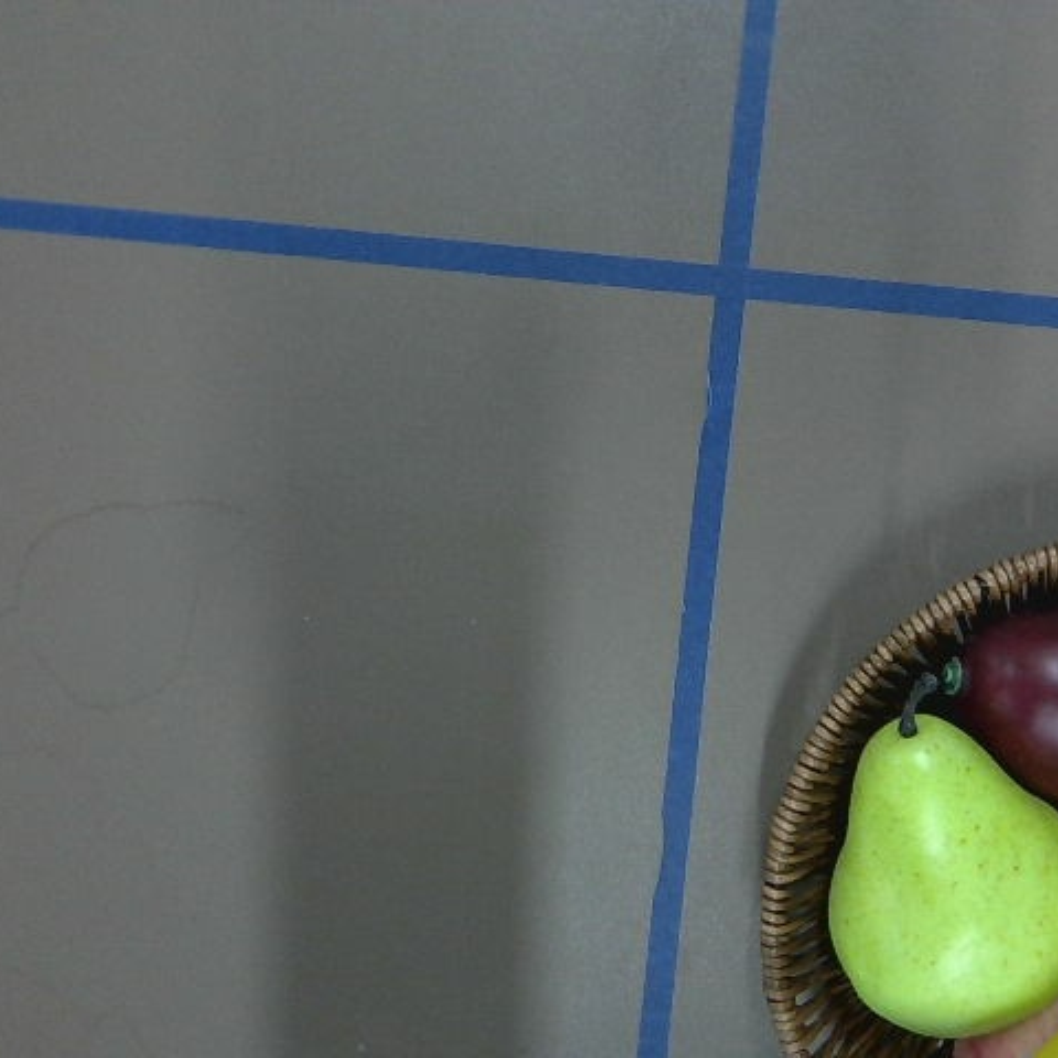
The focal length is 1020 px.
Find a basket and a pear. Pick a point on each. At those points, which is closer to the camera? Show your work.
Basket: pixel (818, 1015), depth: about 31.8 cm
Pear: pixel (966, 887), depth: about 26.9 cm
Depths: 26.9 < 31.8
Answer: pear
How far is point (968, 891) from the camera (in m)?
0.27
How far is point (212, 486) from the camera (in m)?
0.34
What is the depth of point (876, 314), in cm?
33.7
